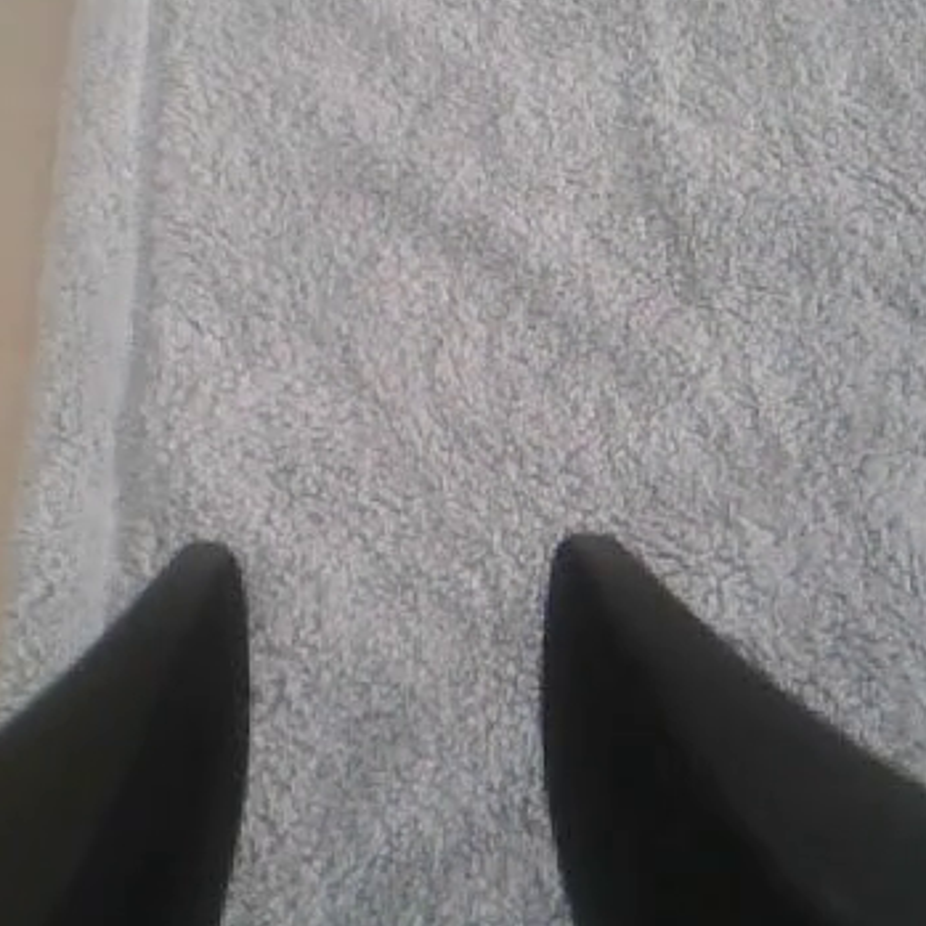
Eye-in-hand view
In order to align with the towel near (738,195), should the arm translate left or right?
right
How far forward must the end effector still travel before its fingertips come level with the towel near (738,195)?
174 millimeters
